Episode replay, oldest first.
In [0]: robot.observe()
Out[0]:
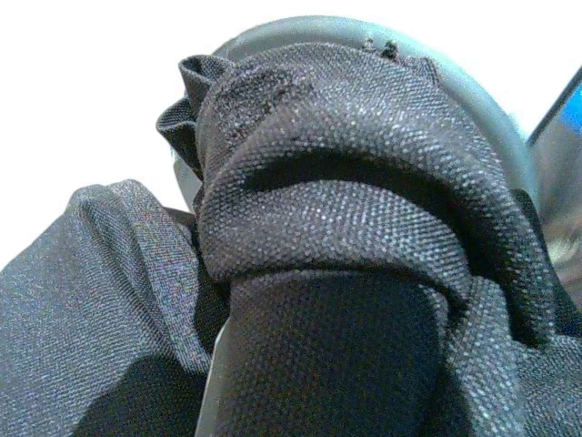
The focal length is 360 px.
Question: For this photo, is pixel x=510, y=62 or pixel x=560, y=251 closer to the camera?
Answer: Pixel x=510, y=62

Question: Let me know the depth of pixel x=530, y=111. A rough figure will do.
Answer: Approximately 11 in

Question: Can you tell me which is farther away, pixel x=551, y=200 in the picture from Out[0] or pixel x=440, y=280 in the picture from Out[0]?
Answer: Pixel x=551, y=200 in the picture from Out[0]

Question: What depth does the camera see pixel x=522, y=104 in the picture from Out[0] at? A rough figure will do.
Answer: Approximately 11 in

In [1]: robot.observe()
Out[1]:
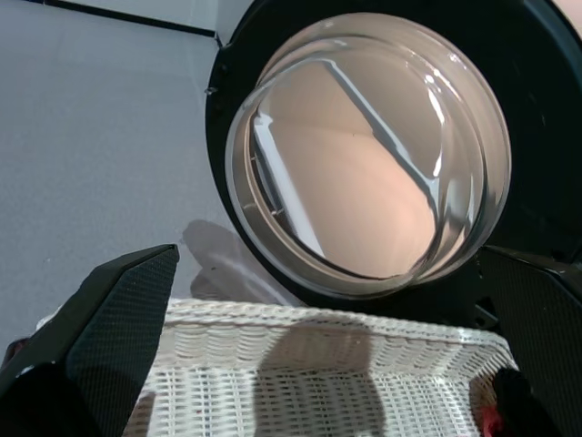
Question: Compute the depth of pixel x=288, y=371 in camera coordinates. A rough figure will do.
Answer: Approximately 13 in

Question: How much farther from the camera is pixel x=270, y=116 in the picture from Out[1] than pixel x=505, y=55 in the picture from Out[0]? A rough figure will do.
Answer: 3 in

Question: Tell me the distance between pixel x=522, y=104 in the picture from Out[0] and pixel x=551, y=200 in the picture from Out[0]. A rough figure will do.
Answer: Approximately 4 in

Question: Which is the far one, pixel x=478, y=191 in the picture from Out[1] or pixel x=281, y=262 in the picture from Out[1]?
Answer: Pixel x=281, y=262 in the picture from Out[1]

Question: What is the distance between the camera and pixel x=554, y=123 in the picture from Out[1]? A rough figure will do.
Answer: Approximately 10 in

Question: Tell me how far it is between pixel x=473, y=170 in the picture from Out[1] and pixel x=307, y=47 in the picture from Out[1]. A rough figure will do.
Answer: Approximately 7 in

